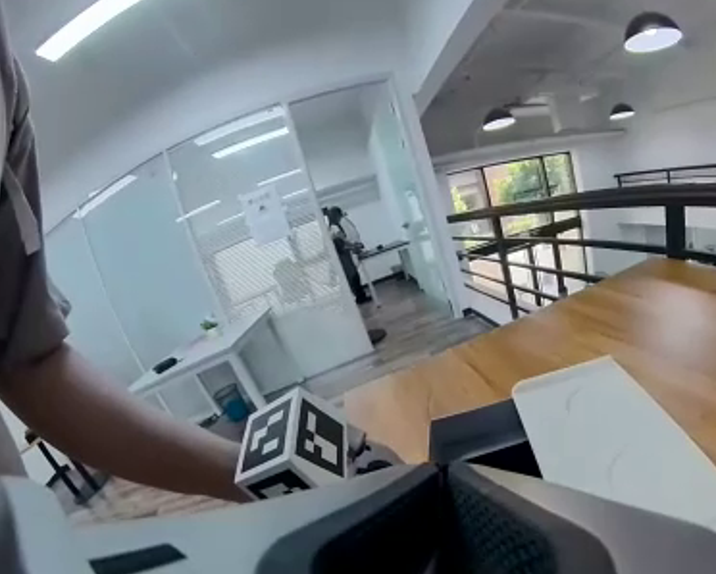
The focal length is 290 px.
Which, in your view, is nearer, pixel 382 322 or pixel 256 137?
pixel 256 137

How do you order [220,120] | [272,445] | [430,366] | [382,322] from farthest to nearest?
[382,322]
[220,120]
[430,366]
[272,445]

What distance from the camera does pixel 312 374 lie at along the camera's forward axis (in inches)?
106.23

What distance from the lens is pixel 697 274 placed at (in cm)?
40.6

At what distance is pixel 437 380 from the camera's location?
19.84 inches

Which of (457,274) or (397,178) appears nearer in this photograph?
(457,274)

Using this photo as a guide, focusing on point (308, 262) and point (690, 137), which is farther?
point (690, 137)

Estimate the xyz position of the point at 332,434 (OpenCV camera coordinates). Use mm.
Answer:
(-27, 123, 233)

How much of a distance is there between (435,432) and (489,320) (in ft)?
6.91

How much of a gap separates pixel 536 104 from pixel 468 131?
1.21 metres

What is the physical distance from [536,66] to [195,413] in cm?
668.3

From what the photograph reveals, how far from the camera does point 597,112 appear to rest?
13.444 ft

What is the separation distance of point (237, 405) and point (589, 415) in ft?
8.22

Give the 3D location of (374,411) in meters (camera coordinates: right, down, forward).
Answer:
(0.022, 0.224, 0.504)

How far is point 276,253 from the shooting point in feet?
8.38

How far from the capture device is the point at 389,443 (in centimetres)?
40.4

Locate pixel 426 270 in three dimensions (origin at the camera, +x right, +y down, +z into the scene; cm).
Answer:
(74.1, -19.1, 317.4)

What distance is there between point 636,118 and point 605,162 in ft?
4.26

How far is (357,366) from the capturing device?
98.71 inches

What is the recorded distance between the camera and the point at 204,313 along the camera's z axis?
2.62 meters

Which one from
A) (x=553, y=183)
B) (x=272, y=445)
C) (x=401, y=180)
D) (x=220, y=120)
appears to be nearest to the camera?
(x=272, y=445)

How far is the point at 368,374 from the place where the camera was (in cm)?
227.3

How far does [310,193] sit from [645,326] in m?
2.49
